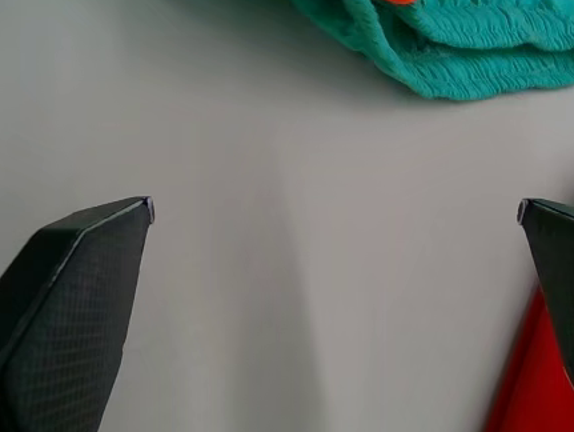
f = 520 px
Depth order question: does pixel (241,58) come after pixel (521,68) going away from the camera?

no

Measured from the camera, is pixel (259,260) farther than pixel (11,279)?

yes

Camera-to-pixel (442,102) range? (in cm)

It's about 20.8 cm away.

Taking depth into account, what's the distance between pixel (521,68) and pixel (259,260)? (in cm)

Roughly 15.9 cm in a straight line.

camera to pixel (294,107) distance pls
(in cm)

18.5 cm or so.

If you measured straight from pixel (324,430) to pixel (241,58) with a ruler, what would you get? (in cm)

They're about 12.4 cm apart.

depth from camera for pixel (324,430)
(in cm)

Its depth is about 14.0 cm.

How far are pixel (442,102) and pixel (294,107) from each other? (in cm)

About 6.5 cm apart.

